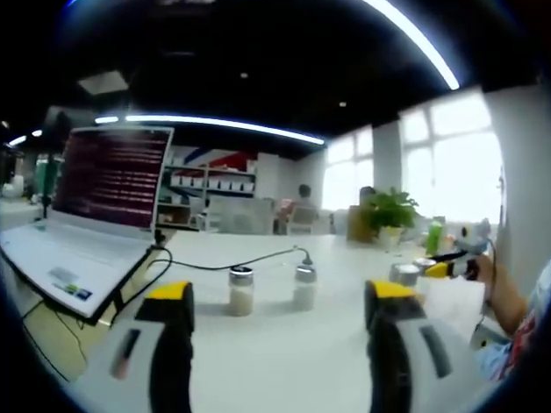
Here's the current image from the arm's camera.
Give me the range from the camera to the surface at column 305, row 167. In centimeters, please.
534.6 centimeters
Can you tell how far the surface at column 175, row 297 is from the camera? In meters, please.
0.087 meters
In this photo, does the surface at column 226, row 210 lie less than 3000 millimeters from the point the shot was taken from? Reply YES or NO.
YES
